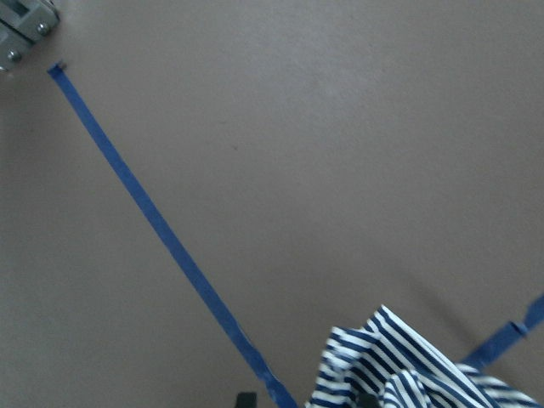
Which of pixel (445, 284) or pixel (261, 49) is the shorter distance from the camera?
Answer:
pixel (445, 284)
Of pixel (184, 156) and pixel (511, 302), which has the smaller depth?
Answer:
pixel (511, 302)
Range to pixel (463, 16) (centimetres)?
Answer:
around 25.2 cm
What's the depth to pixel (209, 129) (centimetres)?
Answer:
around 27.8 cm
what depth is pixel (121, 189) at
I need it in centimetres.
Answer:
around 28.6 cm
